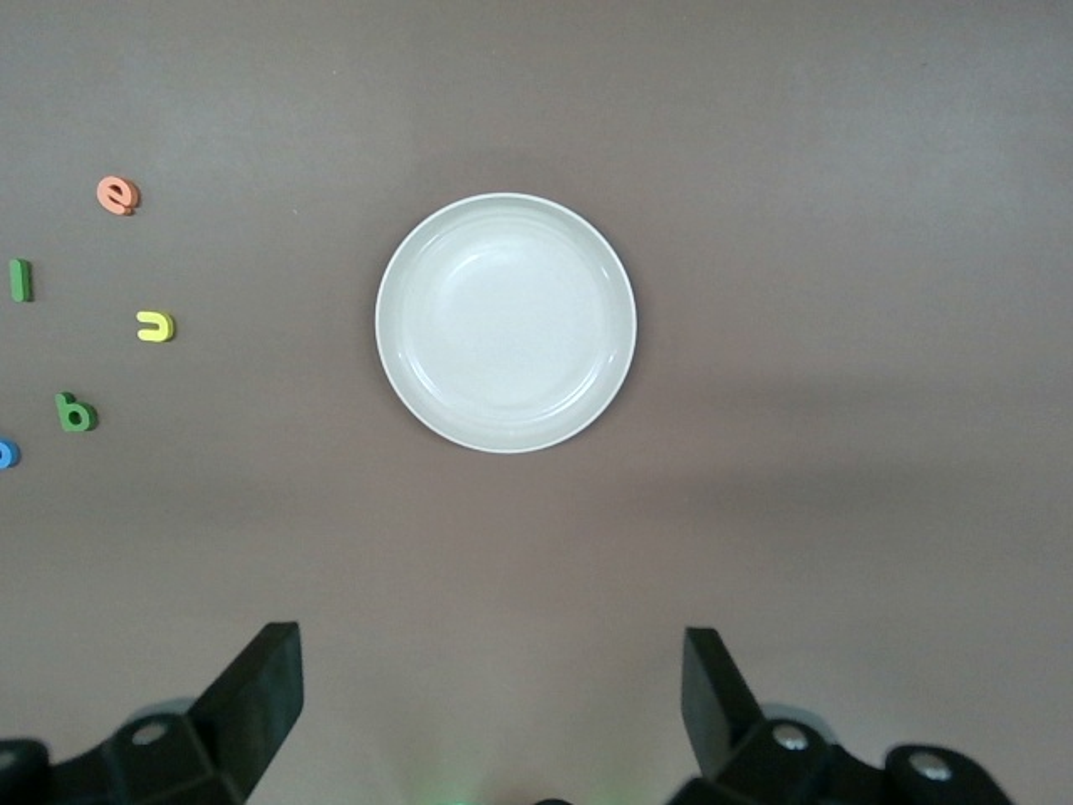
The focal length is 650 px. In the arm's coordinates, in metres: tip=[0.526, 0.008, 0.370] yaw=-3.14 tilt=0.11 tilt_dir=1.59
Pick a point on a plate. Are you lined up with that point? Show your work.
Plate: at (505, 301)
Where the gripper would land: (521, 377)
Error right in the image ≈ -0.011 m
Error up in the image ≈ 0.061 m
Image right, in the arm's axes = (cos(yaw), sin(yaw)) = (cos(-3.14), sin(-3.14)) = (-1.000, -0.002)
Image up, in the arm's axes = (-sin(yaw), cos(yaw)) = (0.002, -1.000)
Move = error right × image right + error up × image up = -0.011 × (-1.000, -0.002) + 0.061 × (0.002, -1.000) = (0.011, -0.061) m
Target = tip + move = (0.526, 0.008) + (0.011, -0.061) = (0.537, -0.053) m
Length of the move = √(0.011² + (-0.061)²) = 0.062 m
Lined up (within 0.02 m)? 0.062 ≥ 0.02, so no
